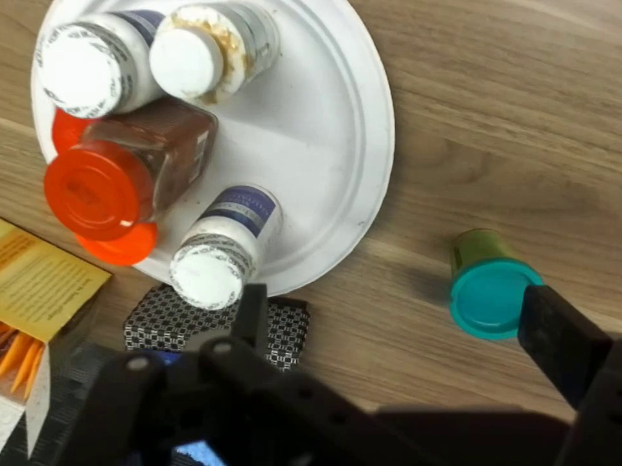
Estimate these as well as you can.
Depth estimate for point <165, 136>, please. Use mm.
234 millimetres
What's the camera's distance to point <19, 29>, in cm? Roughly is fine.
28 centimetres
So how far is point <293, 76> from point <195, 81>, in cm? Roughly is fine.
9 centimetres
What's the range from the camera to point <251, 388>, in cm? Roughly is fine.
9 centimetres
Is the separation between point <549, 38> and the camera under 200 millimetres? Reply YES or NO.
NO
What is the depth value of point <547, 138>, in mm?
270 millimetres
